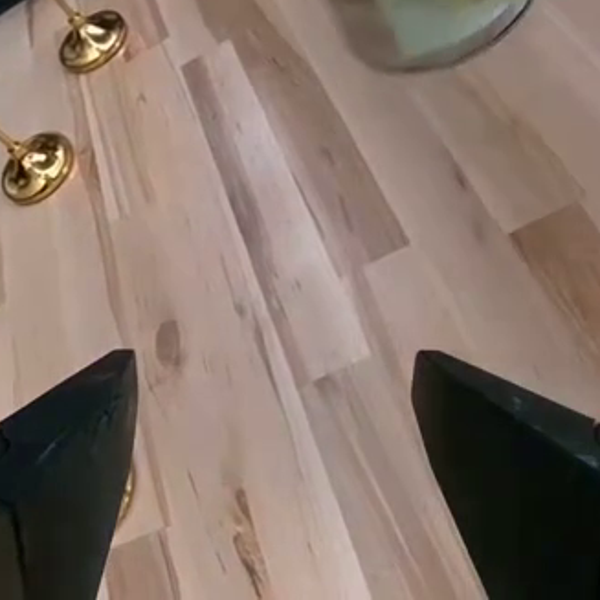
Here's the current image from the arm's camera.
> right shift needed to reach the gold candle stick holder at [41, 156]?
No
> What advance is still needed to bring the fingertips level with the gold candle stick holder at [41, 156]?
37.9 centimeters from the fingertips.
